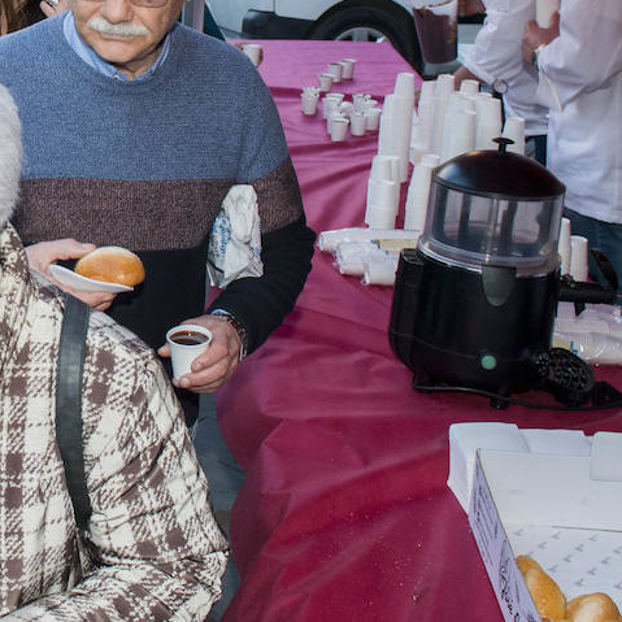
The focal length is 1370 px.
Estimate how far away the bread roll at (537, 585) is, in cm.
187.2
